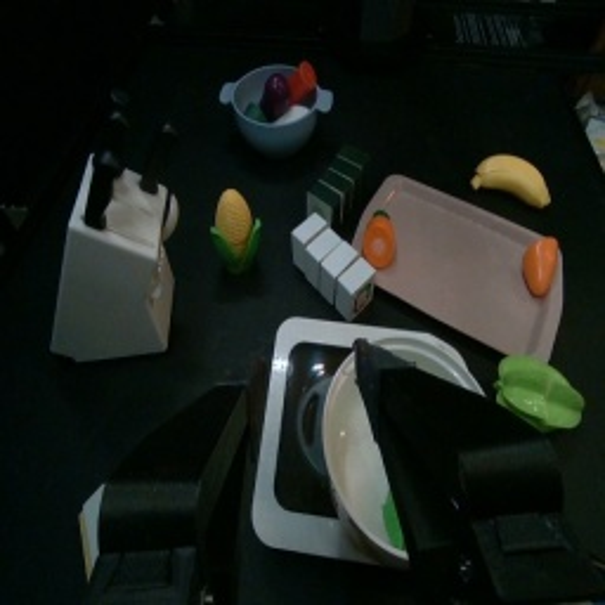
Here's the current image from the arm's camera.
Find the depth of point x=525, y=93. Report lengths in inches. 26.7 inches
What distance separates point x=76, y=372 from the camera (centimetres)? 39.5 centimetres
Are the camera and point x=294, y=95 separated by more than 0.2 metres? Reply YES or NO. YES
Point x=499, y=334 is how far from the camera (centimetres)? 41.4 centimetres
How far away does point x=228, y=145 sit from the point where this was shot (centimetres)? 59.8 centimetres
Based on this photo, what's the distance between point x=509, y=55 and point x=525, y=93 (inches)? 3.7 inches
